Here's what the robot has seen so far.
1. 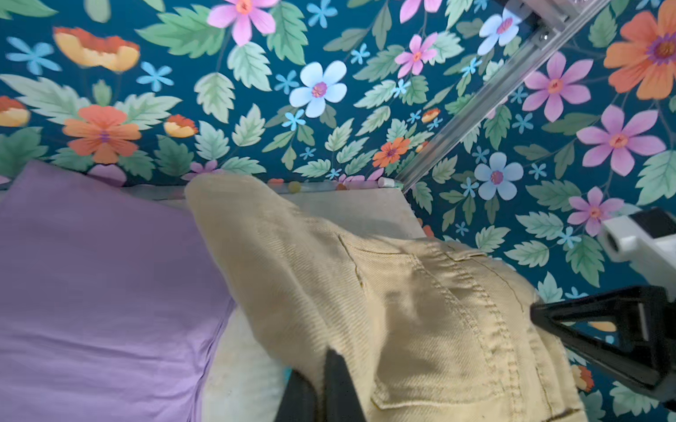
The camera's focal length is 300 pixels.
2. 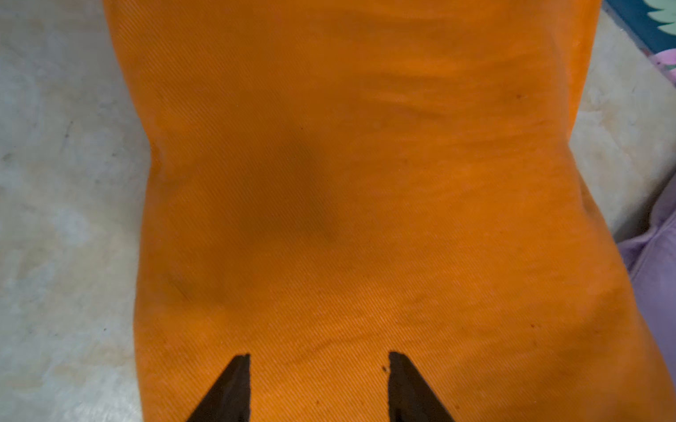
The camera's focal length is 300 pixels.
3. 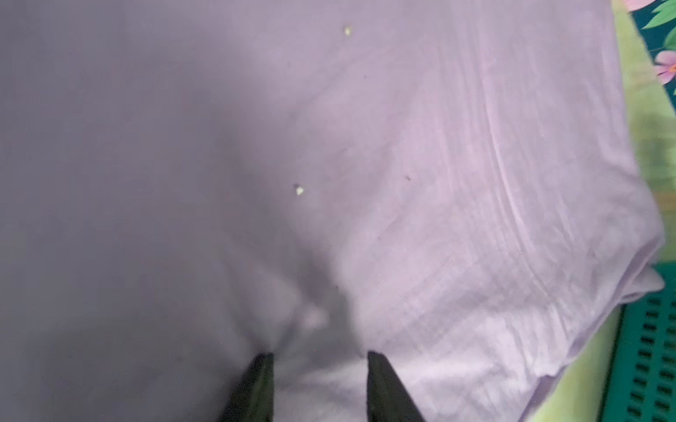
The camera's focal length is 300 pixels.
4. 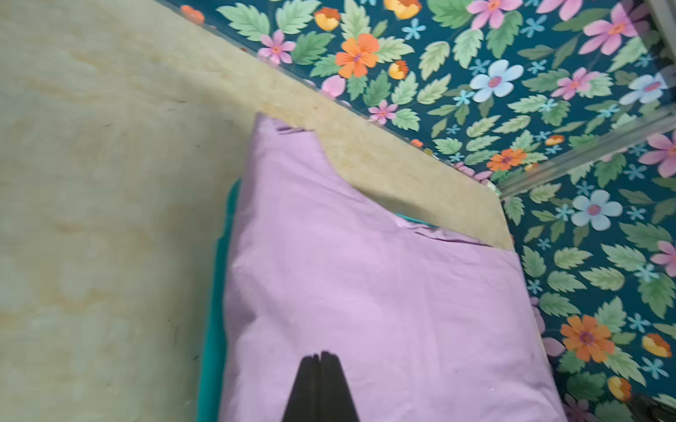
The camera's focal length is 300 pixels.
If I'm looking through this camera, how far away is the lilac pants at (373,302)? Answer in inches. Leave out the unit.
9.6
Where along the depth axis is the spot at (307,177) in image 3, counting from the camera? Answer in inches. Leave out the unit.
4.0
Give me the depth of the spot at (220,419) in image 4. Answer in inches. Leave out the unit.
6.5
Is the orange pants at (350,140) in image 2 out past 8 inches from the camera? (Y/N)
N.
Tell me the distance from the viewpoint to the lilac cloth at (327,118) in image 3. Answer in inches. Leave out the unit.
3.8
